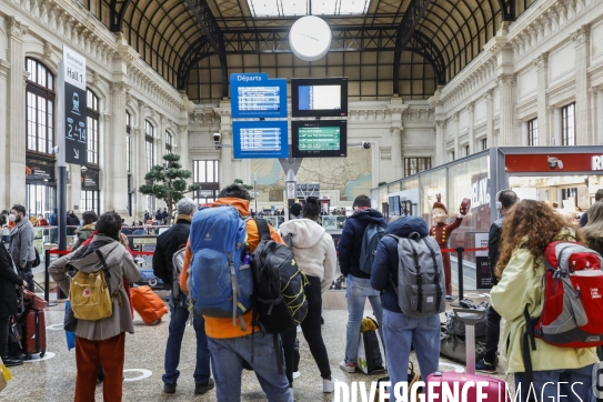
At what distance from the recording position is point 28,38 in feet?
59.1

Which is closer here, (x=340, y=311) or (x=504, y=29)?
(x=340, y=311)

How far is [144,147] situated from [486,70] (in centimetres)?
1990

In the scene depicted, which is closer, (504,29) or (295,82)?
(295,82)

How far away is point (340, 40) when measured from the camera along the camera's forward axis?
38.5 metres

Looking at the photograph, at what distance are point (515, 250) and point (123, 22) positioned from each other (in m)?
28.9

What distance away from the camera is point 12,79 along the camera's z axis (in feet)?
54.4

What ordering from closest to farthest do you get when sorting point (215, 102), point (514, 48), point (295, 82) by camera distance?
point (295, 82), point (514, 48), point (215, 102)

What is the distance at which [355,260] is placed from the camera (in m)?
4.79

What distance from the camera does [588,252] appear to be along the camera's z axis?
249cm

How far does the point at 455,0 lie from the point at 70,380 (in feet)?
104

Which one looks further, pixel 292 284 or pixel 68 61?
pixel 68 61

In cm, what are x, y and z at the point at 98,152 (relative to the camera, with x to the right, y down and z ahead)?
(-974, -232, 2499)

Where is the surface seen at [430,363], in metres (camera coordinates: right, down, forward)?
(0.86, 1.09, 3.56)

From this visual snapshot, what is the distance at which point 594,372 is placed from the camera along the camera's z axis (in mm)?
2721

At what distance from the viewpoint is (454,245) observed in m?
11.5

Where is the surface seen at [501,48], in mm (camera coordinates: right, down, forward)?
(9781, -7480, 25898)

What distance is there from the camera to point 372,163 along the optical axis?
4050 cm

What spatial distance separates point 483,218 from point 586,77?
487 inches

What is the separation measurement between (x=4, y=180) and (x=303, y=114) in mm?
10381

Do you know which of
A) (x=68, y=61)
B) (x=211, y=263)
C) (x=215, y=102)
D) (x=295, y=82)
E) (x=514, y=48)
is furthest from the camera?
(x=215, y=102)

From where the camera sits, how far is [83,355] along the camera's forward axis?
360cm

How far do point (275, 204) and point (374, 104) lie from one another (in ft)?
35.4
